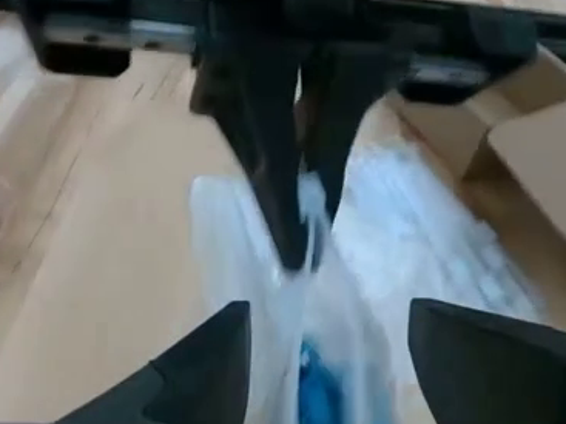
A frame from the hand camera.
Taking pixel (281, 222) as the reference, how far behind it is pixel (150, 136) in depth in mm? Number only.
198
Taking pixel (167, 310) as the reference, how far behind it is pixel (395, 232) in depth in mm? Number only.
46
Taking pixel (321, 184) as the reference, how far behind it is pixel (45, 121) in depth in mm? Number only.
196
